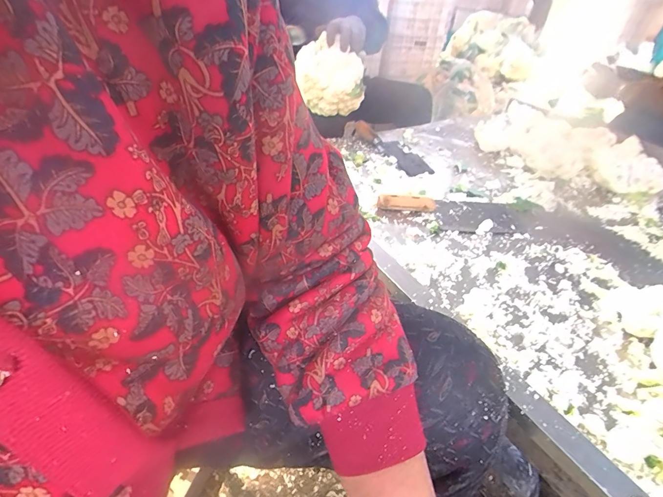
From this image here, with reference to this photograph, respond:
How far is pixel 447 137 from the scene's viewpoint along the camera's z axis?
109.6 cm

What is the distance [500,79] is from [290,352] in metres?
2.164

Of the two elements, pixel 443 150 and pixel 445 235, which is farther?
pixel 443 150

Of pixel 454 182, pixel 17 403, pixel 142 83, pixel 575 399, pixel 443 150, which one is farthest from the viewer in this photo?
pixel 443 150

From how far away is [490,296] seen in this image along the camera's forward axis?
0.557 meters

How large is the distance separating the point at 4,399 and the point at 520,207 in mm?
863

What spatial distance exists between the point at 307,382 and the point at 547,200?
31.57 inches

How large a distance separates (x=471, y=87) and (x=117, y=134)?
1.734 m

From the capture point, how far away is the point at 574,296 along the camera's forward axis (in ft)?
1.915

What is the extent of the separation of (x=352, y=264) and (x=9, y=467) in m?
0.217

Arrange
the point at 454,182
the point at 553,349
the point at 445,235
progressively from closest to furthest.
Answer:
1. the point at 553,349
2. the point at 445,235
3. the point at 454,182

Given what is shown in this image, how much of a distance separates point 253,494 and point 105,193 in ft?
2.303

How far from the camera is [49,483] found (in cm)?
13.5

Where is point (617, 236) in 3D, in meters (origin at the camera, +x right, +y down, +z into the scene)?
(0.619, -0.026, 0.761)

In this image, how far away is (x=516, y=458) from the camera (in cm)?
64.0

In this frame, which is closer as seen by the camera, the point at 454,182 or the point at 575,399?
the point at 575,399

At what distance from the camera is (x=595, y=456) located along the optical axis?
0.312m

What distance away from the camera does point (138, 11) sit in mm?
138

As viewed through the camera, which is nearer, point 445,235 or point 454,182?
point 445,235

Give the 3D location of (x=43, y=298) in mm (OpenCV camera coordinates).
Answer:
(-103, 18, 126)

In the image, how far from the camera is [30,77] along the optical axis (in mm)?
115

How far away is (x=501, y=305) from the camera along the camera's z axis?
544mm

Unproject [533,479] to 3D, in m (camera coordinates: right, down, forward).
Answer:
(0.350, 0.400, 0.610)
